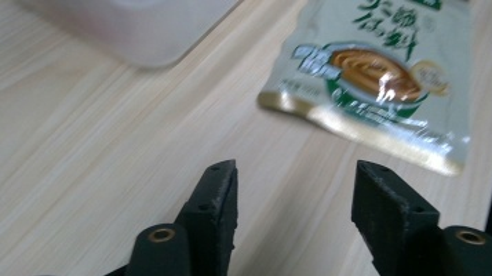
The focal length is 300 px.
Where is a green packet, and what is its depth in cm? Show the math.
Pixel: (370, 73)
Edges: (296, 28), (468, 92)
Size in the image = √((468 - 296)² + (92 - 28)²) = 184 px
Physical size ≈ 12.2 cm
Depth = focal length · physical size / size in the image = 300 · 12.2 / 184 = 19.9 cm
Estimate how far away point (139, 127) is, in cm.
16.4
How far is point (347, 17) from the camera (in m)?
0.206
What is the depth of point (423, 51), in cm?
20.4
